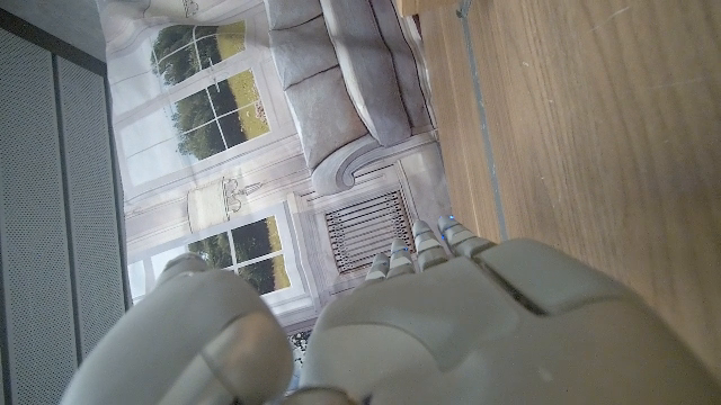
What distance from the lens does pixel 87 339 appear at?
1.046 metres

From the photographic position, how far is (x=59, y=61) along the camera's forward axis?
118.9 centimetres

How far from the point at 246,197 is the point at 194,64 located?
343mm

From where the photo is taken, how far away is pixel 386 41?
608mm

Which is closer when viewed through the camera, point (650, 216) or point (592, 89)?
point (650, 216)

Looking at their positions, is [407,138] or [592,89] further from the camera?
[407,138]

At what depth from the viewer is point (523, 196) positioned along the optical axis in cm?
23.6

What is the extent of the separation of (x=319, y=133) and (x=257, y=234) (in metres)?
0.277

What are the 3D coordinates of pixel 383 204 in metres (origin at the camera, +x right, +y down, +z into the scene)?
(0.065, -0.012, 0.581)

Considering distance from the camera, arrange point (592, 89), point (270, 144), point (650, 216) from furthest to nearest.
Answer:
point (270, 144), point (592, 89), point (650, 216)

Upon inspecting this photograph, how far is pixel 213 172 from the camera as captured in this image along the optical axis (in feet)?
2.172

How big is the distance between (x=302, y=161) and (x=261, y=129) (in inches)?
5.16

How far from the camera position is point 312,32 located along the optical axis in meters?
0.650

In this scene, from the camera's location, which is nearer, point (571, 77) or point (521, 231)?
point (571, 77)

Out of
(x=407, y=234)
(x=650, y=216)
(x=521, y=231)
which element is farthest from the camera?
(x=407, y=234)

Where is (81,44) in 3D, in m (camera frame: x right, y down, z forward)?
(-1.382, -0.767, 1.268)

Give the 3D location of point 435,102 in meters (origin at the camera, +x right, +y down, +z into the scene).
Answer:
(0.176, -0.216, 0.551)

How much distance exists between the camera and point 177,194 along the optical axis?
0.676 m

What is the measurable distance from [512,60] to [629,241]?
0.160 metres

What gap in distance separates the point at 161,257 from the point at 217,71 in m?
0.468

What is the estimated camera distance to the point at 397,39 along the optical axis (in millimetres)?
605

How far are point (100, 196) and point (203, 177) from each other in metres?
0.985

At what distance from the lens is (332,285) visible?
583 mm
